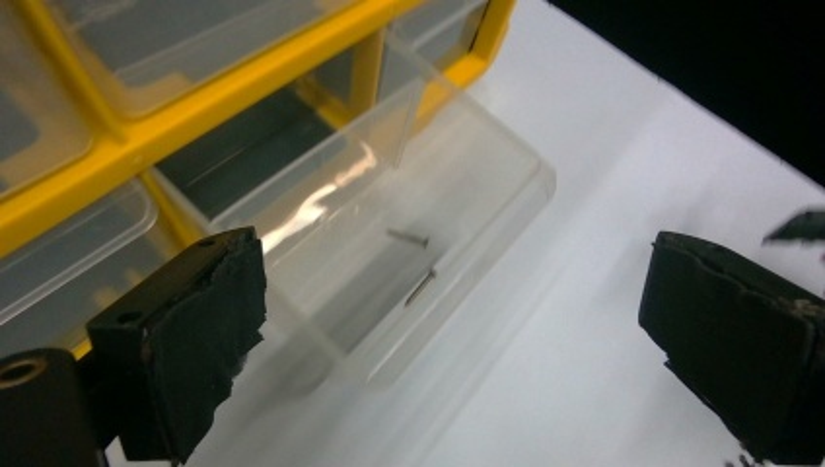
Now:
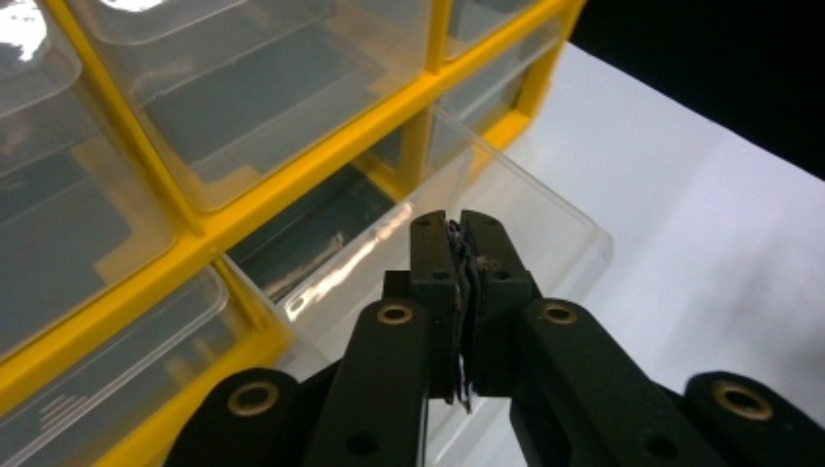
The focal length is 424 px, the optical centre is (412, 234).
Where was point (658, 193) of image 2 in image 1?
[605, 146]
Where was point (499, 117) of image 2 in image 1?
[456, 59]
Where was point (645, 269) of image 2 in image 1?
[586, 217]
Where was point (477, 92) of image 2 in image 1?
[432, 22]
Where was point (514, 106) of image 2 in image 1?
[471, 48]
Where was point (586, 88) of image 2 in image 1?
[545, 37]
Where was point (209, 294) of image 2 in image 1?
[133, 211]
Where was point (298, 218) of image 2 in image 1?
[242, 150]
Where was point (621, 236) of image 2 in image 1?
[567, 185]
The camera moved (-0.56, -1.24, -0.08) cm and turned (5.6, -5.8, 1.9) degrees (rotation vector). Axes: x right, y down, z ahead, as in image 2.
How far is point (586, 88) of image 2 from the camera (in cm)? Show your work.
Match in image 1: (545, 37)
Lens distortion: small
Without the rotation = (545, 37) rotated by (-5.6, 5.8, -1.9) degrees = (581, 74)
Shift in y = 74 - 88 = -14 px
Pixels from centre = 74 - 234 = -160 px
Depth = (focal length * move down - pixels from centre * move ahead) / shift = (424 * (-1.24) - (-160) * (-0.08)) / (-14) = (-525.76 - 12.8) / (-14) = -538.56 / (-14) = 38.5 cm
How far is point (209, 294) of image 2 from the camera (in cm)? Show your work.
Match in image 1: (133, 211)
Lens distortion: small
Without the rotation = (133, 211) rotated by (-5.6, 5.8, -1.9) degrees = (191, 261)
Shift in y = 261 - 294 = -33 px
Pixels from centre = 261 - 234 = 27 px
Depth = (focal length * move down - pixels from centre * move ahead) / shift = (424 * (-1.24) - 27 * (-0.08)) / (-33) = (-525.76 - (-2.16)) / (-33) = -523.6 / (-33) = 15.9 cm
